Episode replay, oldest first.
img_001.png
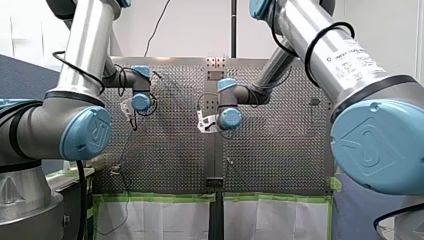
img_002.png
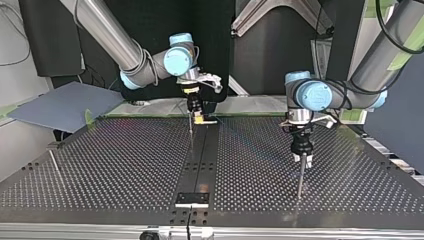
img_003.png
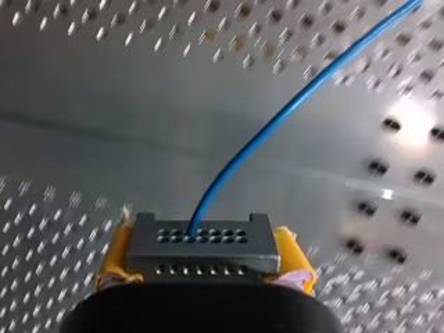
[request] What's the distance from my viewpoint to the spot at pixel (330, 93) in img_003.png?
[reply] 11.0 inches
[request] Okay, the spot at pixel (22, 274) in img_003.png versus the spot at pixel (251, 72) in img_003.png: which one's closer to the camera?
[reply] the spot at pixel (251, 72) in img_003.png
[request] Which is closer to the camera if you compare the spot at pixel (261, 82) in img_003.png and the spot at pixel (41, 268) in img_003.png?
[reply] the spot at pixel (261, 82) in img_003.png
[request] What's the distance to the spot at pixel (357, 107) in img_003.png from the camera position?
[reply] 11.0 inches
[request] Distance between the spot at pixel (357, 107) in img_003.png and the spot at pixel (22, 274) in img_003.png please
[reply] 11.1 inches
